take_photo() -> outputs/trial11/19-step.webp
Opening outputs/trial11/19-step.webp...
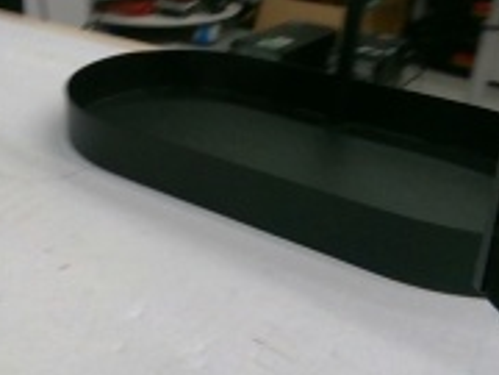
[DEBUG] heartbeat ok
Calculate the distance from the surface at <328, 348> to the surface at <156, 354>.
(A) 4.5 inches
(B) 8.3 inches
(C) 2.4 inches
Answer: C
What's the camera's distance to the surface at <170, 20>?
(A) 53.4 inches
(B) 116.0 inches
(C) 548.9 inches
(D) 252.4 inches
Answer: B
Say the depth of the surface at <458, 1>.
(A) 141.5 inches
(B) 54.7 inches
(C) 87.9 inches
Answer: C
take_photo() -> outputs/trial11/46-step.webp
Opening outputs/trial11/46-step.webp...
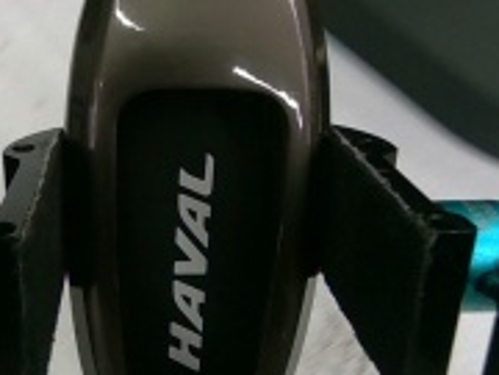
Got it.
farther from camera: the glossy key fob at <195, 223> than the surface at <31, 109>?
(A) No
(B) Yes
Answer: A
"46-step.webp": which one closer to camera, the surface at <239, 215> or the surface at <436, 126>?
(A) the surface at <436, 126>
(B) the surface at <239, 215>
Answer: B
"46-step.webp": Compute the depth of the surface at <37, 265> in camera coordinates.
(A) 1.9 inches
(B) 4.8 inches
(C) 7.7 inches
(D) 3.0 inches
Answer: D
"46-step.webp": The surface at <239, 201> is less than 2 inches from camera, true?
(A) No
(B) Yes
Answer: A
